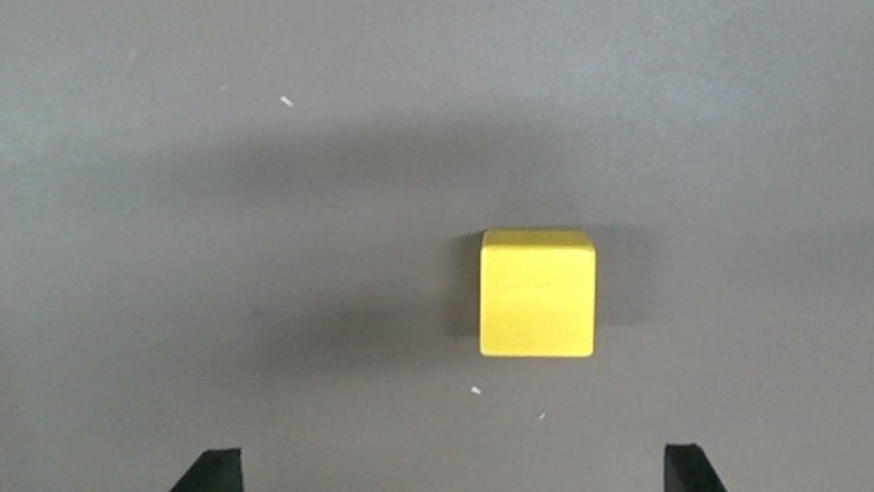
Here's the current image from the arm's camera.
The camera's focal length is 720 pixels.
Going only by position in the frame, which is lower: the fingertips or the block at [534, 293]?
The fingertips.
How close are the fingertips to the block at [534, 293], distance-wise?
150 mm.
